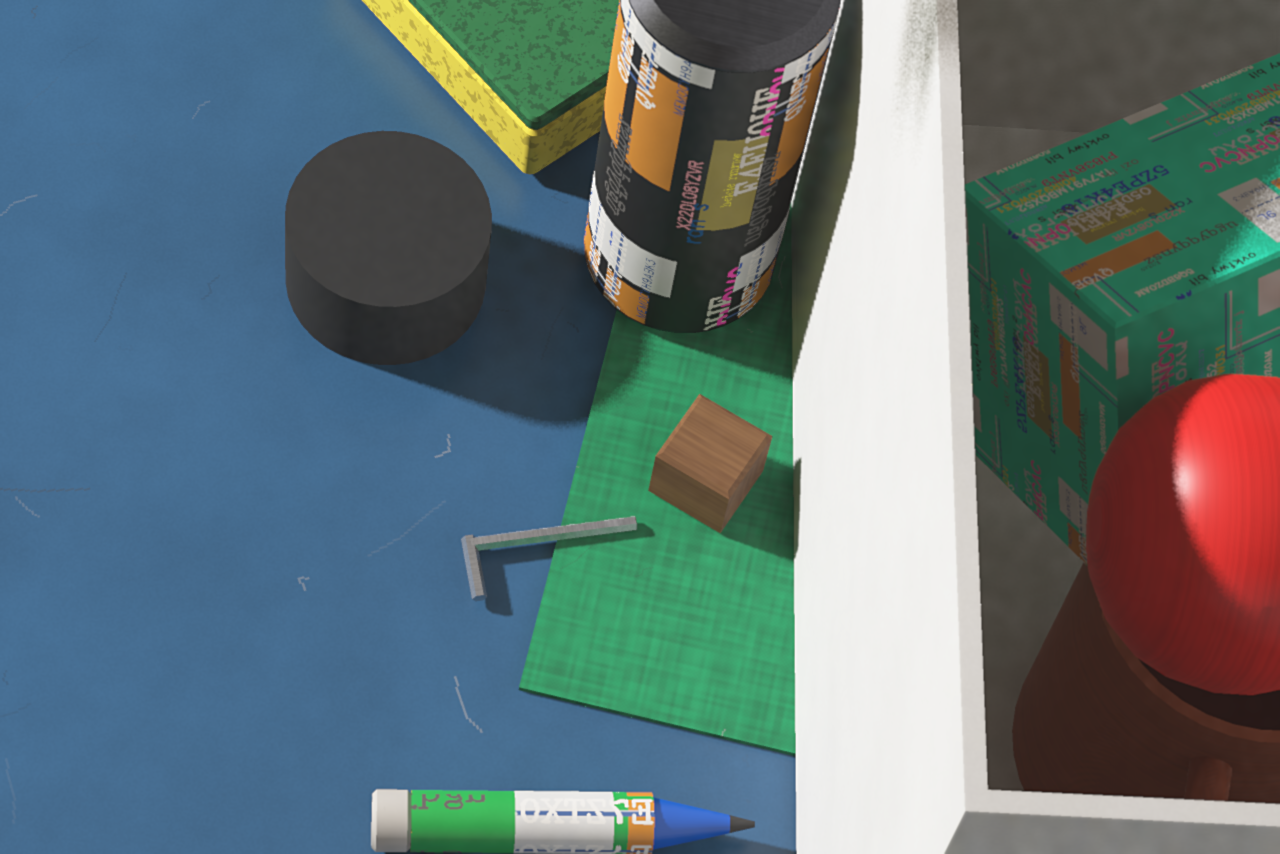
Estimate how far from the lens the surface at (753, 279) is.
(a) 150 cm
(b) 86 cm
b
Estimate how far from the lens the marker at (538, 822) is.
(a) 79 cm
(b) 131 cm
a
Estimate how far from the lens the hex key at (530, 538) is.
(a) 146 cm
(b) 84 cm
b
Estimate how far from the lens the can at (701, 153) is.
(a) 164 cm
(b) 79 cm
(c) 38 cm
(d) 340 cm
b
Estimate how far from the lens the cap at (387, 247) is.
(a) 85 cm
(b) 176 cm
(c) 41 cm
a
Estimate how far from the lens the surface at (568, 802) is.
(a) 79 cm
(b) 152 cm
a
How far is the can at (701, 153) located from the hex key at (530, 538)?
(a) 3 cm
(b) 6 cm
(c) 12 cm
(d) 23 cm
c
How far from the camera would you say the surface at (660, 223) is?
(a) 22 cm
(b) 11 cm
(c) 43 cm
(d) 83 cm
d
